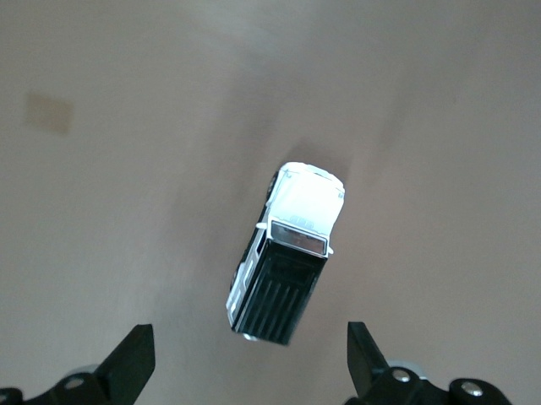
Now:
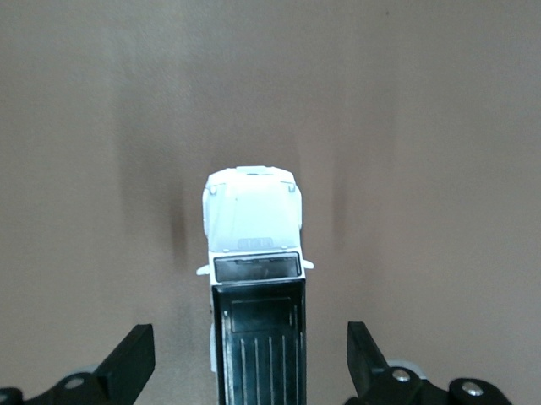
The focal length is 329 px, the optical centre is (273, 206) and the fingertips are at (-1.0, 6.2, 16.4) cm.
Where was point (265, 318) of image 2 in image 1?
[292, 273]
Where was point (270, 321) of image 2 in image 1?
[293, 276]
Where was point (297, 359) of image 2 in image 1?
[299, 307]
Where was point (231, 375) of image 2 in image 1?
[254, 298]
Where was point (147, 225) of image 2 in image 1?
[226, 176]
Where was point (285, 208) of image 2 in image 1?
[330, 206]
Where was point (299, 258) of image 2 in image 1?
[326, 244]
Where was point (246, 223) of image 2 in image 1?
[302, 205]
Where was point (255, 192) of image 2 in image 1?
[316, 187]
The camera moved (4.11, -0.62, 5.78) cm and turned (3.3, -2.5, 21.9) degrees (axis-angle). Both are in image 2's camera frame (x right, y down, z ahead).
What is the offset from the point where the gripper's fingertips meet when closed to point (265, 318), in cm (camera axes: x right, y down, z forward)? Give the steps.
Match in image 1: (292, 273)
Lens distortion: small
Corrected for the turn = (292, 273) rotated by (-3.3, 2.5, -21.9) degrees = (334, 278)
Disparity in x = 334 - 265 = 69 px
Pixels from centre = 334 - 273 = 61 px
Depth = (focal length · move right - pixels from centre · move ahead) / disparity = (329 · 4.11 - 61 · 5.78) / 69 = (1352.19 - 352.58) / 69 = 999.61 / 69 = 14.5 cm
Right of the camera = (x - centre x) · depth / focal length = (265 - 273) · 14.5 / 329 = -0.4 cm
Down from the camera = (y - centre y) · depth / focal length = (318 - 206) · 14.5 / 329 = 4.9 cm
Offset = (right, down, depth) - fingertips = (-0.4, 4.9, 14.5) - (-1.0, 6.2, 16.4) = (0.6, -1.3, -1.9) cm
Between the fingers? maybe
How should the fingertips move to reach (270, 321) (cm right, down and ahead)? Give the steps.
Match in image 1: (293, 276)
Lens distortion: small
Corrected for the turn = (293, 276) rotated by (-3.3, 2.5, -21.9) degrees = (336, 280)
Disparity in x = 336 - 270 = 66 px
Pixels from centre = 336 - 273 = 63 px
Depth = (focal length · move right - pixels from centre · move ahead) / disparity = (329 · 4.11 - 63 · 5.78) / 66 = (1352.19 - 364.14) / 66 = 988.05 / 66 = 15.0 cm
Right of the camera = (x - centre x) · depth / focal length = (270 - 273) · 15.0 / 329 = -0.1 cm
Down from the camera = (y - centre y) · depth / focal length = (321 - 206) · 15.0 / 329 = 5.2 cm
Offset = (right, down, depth) - fingertips = (-0.1, 5.2, 15.0) - (-1.0, 6.2, 16.4) = (0.9, -1.0, -1.4) cm
Between the fingers? maybe
